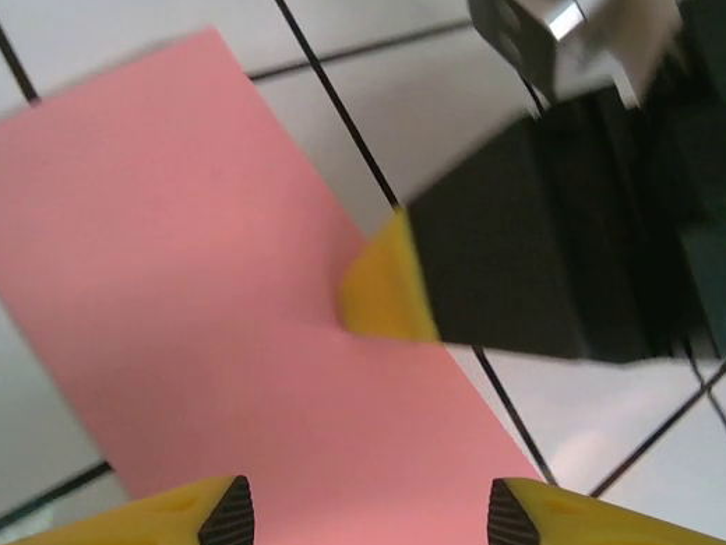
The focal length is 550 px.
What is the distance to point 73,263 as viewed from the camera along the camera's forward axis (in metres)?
0.164

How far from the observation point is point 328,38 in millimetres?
228

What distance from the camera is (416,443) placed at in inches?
7.38

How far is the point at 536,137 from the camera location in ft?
0.428

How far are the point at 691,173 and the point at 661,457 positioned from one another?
176 millimetres

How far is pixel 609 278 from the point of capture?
0.124 meters

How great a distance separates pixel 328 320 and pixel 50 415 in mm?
87

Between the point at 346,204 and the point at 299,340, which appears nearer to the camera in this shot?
the point at 299,340

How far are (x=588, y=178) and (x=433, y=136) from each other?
112mm

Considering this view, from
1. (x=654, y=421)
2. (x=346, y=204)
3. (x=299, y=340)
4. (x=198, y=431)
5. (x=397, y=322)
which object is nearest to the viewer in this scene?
(x=397, y=322)

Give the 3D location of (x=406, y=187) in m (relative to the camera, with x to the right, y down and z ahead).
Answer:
(0.017, -0.033, 0.219)

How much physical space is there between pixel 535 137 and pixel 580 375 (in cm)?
12.9

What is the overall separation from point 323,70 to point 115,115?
0.266 ft

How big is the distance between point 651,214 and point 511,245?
31mm

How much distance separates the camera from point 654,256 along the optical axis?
0.122 meters

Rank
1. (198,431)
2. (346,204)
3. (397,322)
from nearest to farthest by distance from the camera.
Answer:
(397,322) < (198,431) < (346,204)

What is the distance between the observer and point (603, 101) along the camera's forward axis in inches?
5.12

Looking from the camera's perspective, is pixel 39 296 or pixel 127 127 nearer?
pixel 39 296

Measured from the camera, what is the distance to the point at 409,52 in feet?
0.796

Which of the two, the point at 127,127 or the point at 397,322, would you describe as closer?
the point at 397,322

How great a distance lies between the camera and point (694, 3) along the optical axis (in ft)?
0.329

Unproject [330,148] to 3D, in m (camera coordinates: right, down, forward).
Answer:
(-0.012, -0.047, 0.211)

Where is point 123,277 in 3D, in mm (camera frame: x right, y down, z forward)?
(-73, 2, 168)
